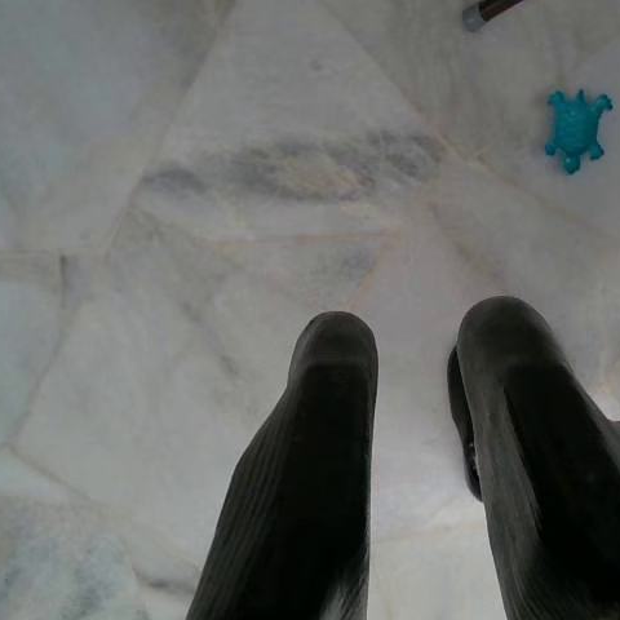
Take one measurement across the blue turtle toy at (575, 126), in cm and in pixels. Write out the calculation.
Real size ≈ 9.0 cm
Edges: (567, 172), (583, 90)
Size in pixels = √((583 − 567)² + (172 − 90)²) = 84 px
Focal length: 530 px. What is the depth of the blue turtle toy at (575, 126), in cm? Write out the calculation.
Depth = focal length × real size / size in pixels = 530 × 9.0 / 84 = 56.8 cm
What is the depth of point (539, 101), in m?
0.61
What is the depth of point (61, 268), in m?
0.68
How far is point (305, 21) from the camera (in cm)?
62.8
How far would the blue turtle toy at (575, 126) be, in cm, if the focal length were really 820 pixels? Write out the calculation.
Depth = focal length × real size / size in pixels = 820 × 9.0 / 84 = 87.9 cm
